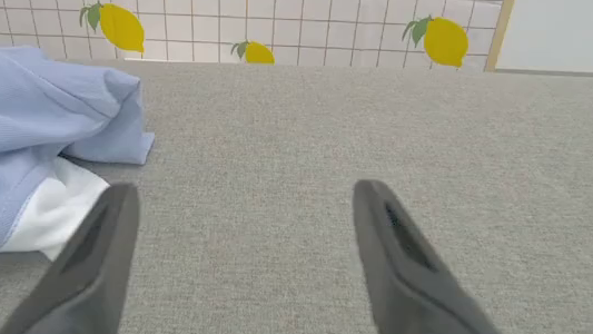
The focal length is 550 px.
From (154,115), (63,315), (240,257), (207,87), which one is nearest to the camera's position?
(63,315)

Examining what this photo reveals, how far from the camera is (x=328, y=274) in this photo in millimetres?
272

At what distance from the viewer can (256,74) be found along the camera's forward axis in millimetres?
477

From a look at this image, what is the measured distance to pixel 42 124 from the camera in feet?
0.862

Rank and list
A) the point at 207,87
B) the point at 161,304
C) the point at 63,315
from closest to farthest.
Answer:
the point at 63,315
the point at 161,304
the point at 207,87

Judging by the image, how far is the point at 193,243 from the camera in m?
0.279

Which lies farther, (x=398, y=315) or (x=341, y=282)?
(x=341, y=282)

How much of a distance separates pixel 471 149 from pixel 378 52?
670mm

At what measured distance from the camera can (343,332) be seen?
9.73 inches

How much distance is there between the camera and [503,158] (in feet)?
1.213

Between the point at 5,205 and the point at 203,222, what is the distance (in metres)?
0.103

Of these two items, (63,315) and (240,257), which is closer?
(63,315)

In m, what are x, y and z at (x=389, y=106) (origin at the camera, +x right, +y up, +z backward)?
(0.071, 0.047, -0.427)

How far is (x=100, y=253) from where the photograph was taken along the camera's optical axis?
8.6cm

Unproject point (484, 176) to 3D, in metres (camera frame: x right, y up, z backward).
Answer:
(0.114, -0.005, -0.350)

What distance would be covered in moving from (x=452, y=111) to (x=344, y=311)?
220 millimetres

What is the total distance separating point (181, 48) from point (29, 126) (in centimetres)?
76.4

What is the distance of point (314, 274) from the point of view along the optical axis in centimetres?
27.1

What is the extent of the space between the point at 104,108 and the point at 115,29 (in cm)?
74.5

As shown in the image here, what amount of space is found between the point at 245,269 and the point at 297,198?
0.207ft

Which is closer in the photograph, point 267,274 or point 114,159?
point 267,274

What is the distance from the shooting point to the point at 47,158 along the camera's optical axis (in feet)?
0.902

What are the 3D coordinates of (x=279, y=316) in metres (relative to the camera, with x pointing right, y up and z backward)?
(-0.008, -0.068, -0.249)
